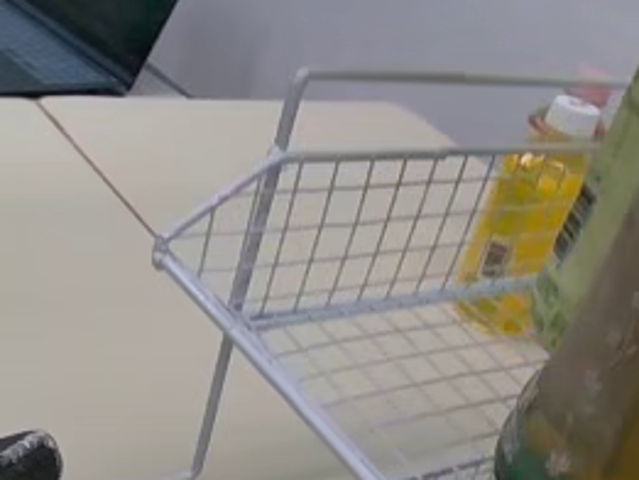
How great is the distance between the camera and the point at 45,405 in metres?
0.434

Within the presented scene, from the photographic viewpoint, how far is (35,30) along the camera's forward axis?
126.4cm

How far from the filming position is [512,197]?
1.856 ft

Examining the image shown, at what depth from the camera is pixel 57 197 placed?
62.5 centimetres

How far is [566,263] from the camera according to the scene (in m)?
0.299

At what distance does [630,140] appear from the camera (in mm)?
281

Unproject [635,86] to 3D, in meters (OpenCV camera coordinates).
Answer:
(0.090, -0.043, 0.281)

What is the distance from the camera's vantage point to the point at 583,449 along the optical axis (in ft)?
0.675

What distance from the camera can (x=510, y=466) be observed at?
0.743 ft

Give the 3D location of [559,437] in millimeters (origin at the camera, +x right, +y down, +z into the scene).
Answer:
(54, 45, 212)

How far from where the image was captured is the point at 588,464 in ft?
0.674
